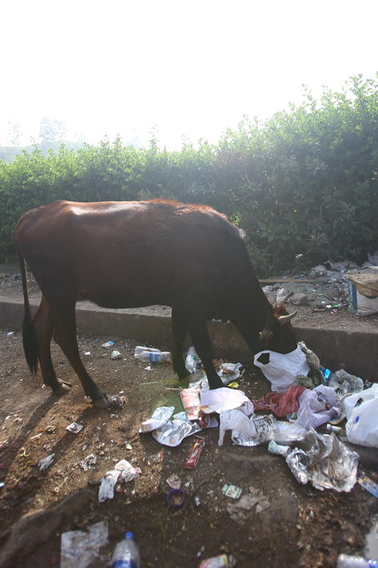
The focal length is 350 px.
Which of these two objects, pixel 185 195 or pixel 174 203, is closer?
pixel 174 203

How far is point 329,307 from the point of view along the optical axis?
4.20m

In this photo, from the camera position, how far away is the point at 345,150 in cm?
519

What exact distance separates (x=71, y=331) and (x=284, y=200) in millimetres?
3984

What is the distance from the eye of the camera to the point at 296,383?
3.29 m

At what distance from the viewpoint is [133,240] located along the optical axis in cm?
312

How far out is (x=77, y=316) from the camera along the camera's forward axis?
4.95 metres

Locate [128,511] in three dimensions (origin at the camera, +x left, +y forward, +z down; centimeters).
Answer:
(38, 216, 142)

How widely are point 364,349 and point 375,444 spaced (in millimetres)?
1193

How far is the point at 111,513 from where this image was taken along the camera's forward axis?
7.04 ft

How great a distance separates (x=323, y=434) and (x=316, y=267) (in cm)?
318

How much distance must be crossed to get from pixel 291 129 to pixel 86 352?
4.52 meters

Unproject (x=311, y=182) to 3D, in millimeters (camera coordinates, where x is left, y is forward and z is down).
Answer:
(-1871, 5266, -1547)

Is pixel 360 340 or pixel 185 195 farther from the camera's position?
pixel 185 195

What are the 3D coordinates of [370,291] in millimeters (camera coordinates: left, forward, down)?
(-1950, 3701, 85)

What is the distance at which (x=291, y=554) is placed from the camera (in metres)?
1.83

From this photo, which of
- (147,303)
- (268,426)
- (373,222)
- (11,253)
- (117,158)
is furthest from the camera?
(11,253)

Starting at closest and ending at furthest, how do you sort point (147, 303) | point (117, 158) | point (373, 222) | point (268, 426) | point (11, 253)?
point (268, 426) < point (147, 303) < point (373, 222) < point (117, 158) < point (11, 253)

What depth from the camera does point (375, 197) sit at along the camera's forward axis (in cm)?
521

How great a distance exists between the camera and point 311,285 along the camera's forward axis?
16.3ft

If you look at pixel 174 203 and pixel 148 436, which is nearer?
pixel 148 436

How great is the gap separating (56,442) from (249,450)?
157 cm

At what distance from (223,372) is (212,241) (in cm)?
144
